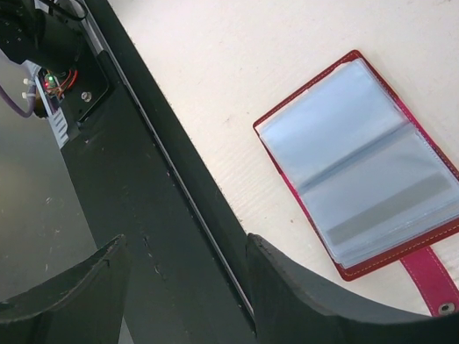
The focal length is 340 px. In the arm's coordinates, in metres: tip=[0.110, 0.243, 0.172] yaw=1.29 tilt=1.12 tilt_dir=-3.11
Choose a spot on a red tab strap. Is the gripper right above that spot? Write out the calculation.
Red tab strap: pixel (442, 297)
Spot straight below the gripper: (293, 247)
Gap right in the picture ≈ 0.098 m
Gap up in the picture ≈ -0.034 m
Picture right, in the arm's axes = (cos(yaw), sin(yaw)) = (cos(1.29), sin(1.29)) = (0.277, 0.961)
Picture up, in the arm's axes = (-sin(yaw), cos(yaw)) = (-0.961, 0.277)
Move = gap right · picture right + gap up · picture up = 0.098 · (0.277, 0.961) + (-0.034) · (-0.961, 0.277) = (0.060, 0.085) m
Target = tip + move = (0.110, 0.243) + (0.060, 0.085) = (0.170, 0.328) m
Distance to move = √(0.060² + 0.085²) = 0.104 m
Lined up (within 0.02 m)? 0.104 ≥ 0.02, so no
